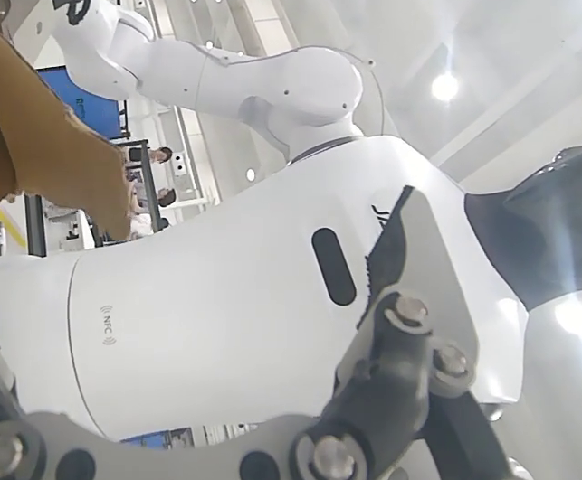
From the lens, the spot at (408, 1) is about 420 centimetres away.
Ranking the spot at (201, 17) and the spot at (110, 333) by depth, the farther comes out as the spot at (201, 17).
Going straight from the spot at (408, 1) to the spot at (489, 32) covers 83 centimetres.
